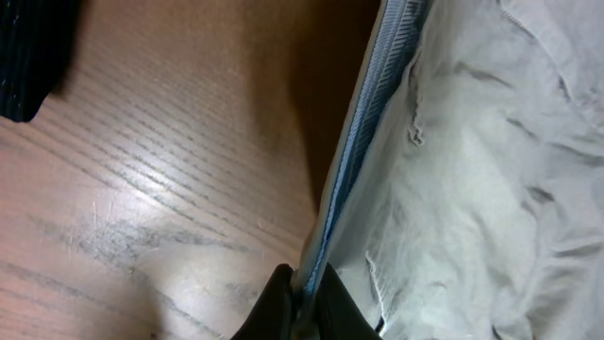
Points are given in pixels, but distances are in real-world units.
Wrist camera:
The direct distance between pixel (162, 70) and pixel (219, 195) works out to 7.9 cm.
The range from the camera to pixel (101, 286) is 19.3 cm.
Of pixel (86, 31) and pixel (198, 315), the lower depth value goes to pixel (86, 31).
